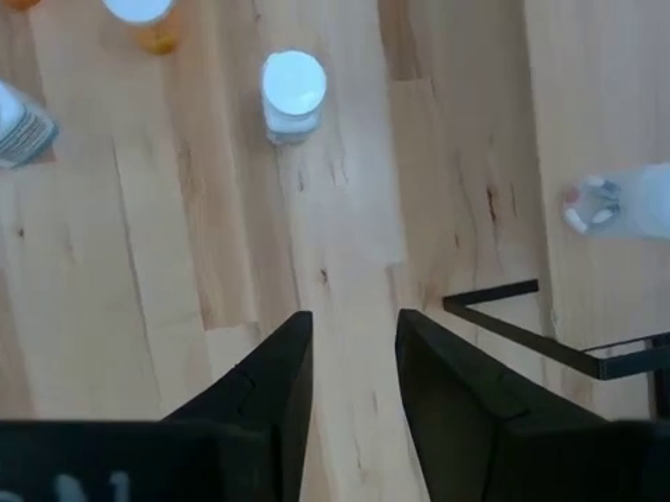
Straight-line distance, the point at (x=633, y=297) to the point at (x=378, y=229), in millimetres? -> Close to 181 mm.
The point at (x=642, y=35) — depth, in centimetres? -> 25.0 cm from the camera.
